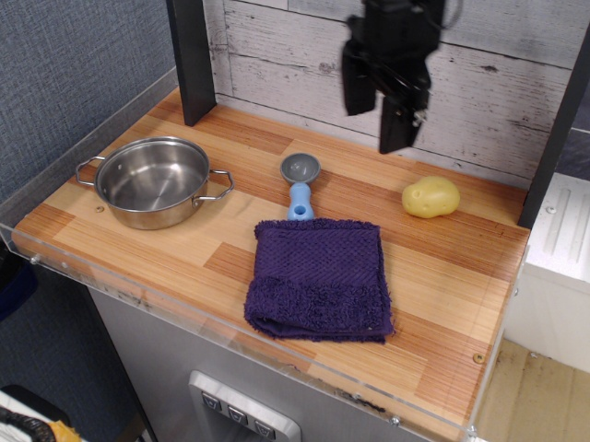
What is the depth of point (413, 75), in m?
0.36
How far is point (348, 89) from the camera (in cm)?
42.7
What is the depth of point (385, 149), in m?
0.40
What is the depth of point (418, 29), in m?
0.36
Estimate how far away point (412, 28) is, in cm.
36.1
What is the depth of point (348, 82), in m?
0.42
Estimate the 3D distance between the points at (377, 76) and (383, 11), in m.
0.06
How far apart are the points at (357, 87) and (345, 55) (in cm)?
2.9
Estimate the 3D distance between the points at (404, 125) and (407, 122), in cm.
0.3
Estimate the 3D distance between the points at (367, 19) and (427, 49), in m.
0.05
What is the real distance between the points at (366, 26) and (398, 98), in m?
0.05
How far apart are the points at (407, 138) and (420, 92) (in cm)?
5.4
